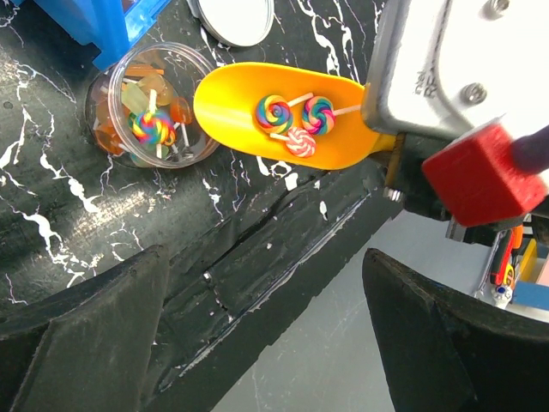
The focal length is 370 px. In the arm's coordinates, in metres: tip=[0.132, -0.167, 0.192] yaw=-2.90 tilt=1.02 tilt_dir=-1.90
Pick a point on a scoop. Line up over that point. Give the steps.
Scoop: pixel (238, 106)
Going straight down, the gripper lands at: (111, 219)
Error right in the image ≈ 0.059 m
Error up in the image ≈ 0.079 m
Image right, in the arm's axes = (cos(yaw), sin(yaw)) = (cos(-2.90), sin(-2.90)) = (-0.971, -0.239)
Image up, in the arm's axes = (-sin(yaw), cos(yaw)) = (0.239, -0.971)
Move = error right × image right + error up × image up = 0.059 × (-0.971, -0.239) + 0.079 × (0.239, -0.971) = (-0.038, -0.091) m
Goal = tip + move = (0.132, -0.167) + (-0.038, -0.091) = (0.094, -0.258) m
Distance to move = √((-0.038)² + (-0.091)²) = 0.099 m
Lined up before the move (within 0.02 m)? 0.099 ≥ 0.02, so no
